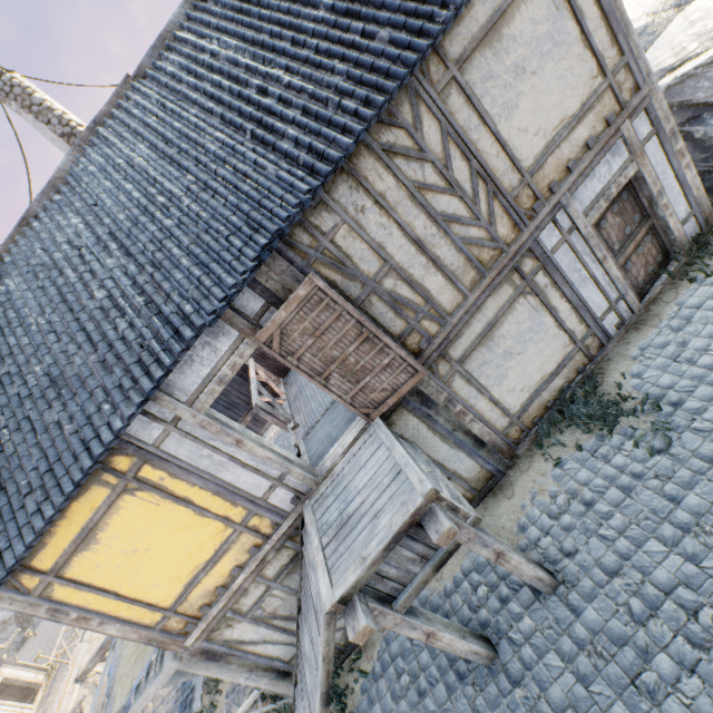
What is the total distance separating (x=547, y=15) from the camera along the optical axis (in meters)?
4.65

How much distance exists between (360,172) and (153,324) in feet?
10.4

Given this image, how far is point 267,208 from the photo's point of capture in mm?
3971

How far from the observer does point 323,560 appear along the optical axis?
4.50m

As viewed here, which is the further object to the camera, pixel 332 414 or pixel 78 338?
pixel 332 414

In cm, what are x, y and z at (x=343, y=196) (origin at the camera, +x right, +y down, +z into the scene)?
(-16, -205, 457)

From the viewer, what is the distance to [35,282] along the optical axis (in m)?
5.40

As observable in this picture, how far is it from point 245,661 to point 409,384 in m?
5.74

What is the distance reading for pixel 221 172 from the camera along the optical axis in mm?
4398

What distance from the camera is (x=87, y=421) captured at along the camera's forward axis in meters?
4.23

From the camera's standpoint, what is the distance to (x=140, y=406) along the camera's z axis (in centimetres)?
402

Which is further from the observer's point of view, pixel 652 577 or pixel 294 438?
pixel 294 438

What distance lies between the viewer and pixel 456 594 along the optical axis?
616 cm

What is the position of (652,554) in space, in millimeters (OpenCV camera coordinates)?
(3821, 2555, 4605)

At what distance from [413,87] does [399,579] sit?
6.01m

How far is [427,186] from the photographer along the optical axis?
4812 millimetres

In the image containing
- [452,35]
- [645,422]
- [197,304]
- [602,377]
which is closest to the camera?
[197,304]

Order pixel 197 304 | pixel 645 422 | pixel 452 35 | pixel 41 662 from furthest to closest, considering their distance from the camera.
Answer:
pixel 41 662, pixel 645 422, pixel 452 35, pixel 197 304

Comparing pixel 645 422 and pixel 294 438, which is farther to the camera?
pixel 294 438

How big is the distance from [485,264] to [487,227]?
0.53 metres

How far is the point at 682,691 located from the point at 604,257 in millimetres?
5704

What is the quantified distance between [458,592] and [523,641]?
1.24 metres

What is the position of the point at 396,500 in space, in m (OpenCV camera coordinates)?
(0.47, 1.71, 4.23)
